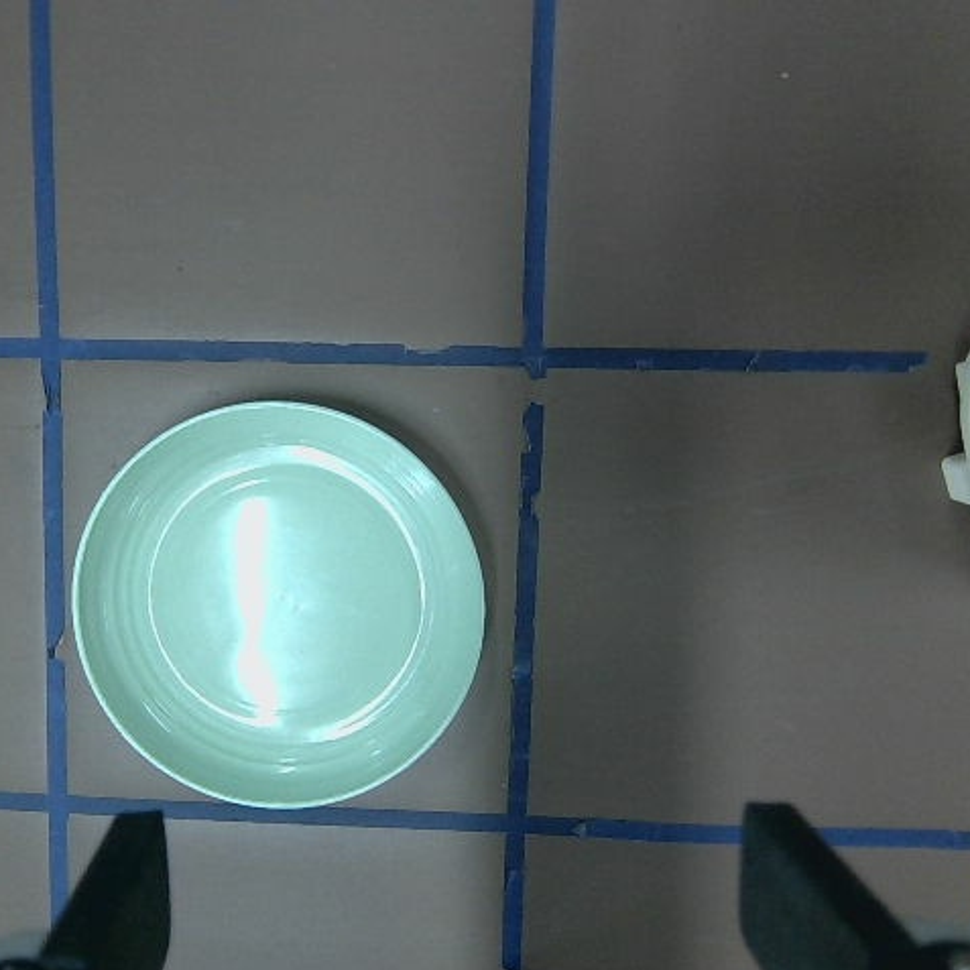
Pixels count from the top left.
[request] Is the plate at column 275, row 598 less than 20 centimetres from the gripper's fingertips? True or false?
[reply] false
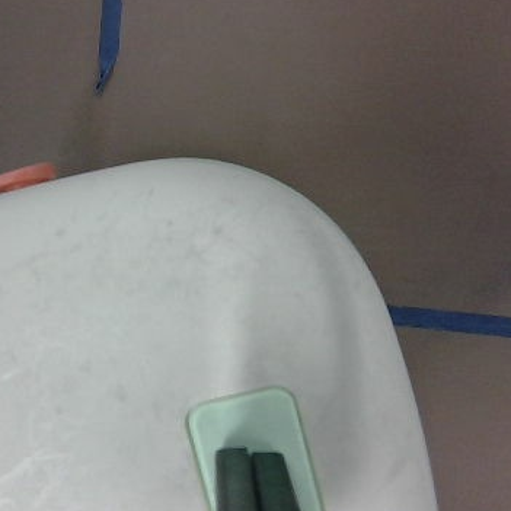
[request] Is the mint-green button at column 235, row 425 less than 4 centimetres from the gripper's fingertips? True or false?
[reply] true
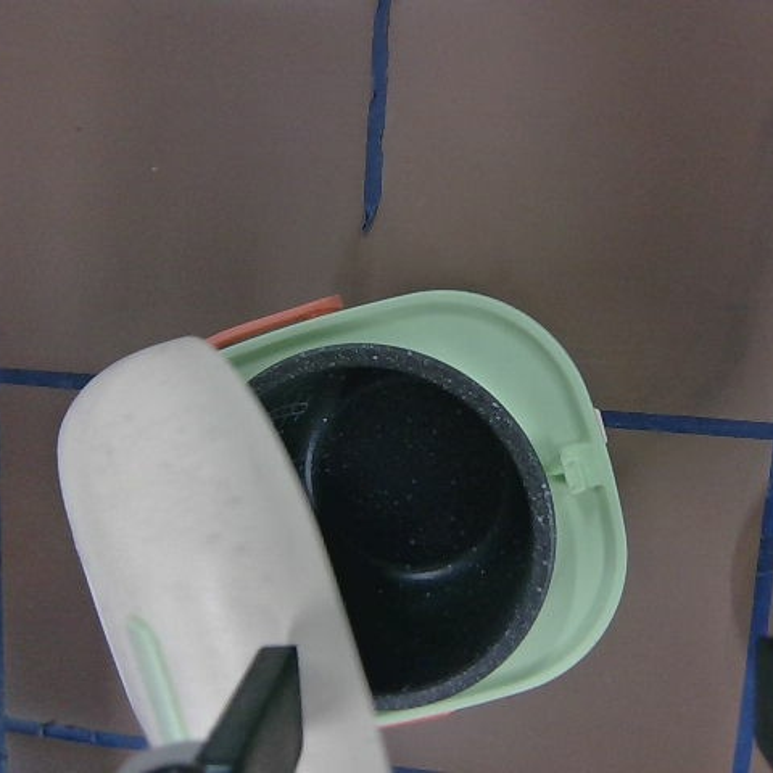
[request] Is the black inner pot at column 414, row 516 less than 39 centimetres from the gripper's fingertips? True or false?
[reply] true
